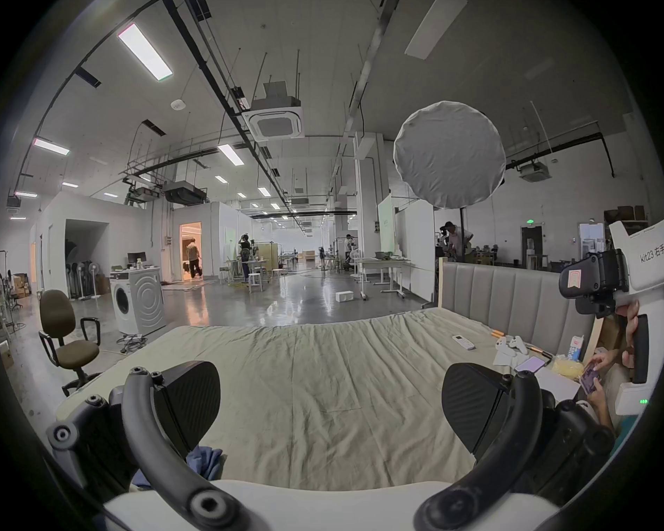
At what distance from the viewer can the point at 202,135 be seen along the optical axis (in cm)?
475.6

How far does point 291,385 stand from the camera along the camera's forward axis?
616 millimetres

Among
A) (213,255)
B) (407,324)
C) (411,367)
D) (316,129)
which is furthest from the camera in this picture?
(213,255)

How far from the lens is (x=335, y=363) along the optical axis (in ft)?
2.529

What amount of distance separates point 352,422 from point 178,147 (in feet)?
28.255

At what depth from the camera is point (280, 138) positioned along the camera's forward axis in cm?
340.8

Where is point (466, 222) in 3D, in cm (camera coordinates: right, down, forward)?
(724.8, -234.5, 900.6)

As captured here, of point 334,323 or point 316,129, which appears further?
point 316,129

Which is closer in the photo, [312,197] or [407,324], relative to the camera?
[407,324]

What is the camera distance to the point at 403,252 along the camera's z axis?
13.538 feet

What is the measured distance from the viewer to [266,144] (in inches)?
251.42

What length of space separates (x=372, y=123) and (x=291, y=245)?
5519 millimetres

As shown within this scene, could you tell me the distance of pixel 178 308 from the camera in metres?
3.202

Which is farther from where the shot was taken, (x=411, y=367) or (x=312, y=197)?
(x=312, y=197)

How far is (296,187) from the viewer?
845.2 centimetres

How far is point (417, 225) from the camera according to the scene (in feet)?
11.065

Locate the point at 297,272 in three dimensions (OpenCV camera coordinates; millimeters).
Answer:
(-1314, 282, 7560)

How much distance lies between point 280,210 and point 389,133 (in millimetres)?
5367

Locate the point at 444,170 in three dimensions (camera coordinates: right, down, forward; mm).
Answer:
(812, -691, 1185)

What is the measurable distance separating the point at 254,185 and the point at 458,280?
842.7 centimetres

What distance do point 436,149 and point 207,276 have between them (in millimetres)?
7732

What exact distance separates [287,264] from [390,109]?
6476 millimetres

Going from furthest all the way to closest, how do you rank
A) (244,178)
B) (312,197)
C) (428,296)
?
(312,197) > (244,178) > (428,296)
